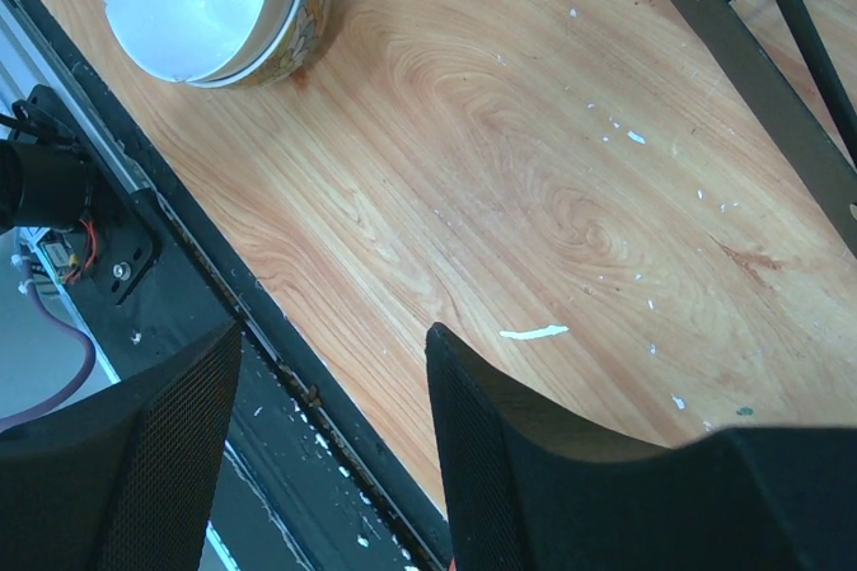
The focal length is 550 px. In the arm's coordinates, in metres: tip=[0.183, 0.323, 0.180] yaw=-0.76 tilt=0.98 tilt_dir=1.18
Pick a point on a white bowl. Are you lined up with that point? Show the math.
White bowl: at (185, 4)
Where the gripper would land if lowered vertically: (486, 305)
Offset right in the picture ≈ -0.162 m
Offset up in the picture ≈ 0.175 m
Picture right, in the arm's axes = (cos(yaw), sin(yaw)) = (cos(-0.76), sin(-0.76)) = (0.725, -0.689)
Picture up, in the arm's axes = (-sin(yaw), cos(yaw)) = (0.689, 0.725)
Move = offset right * picture right + offset up * picture up = -0.162 * (0.725, -0.689) + 0.175 * (0.689, 0.725) = (0.003, 0.238) m
Goal = tip + move = (0.183, 0.323) + (0.003, 0.238) = (0.186, 0.561) m
Distance to move = sqrt(0.003^2 + 0.238^2) = 0.238 m
Lined up (within 0.02 m)? 0.238 >= 0.02, so no
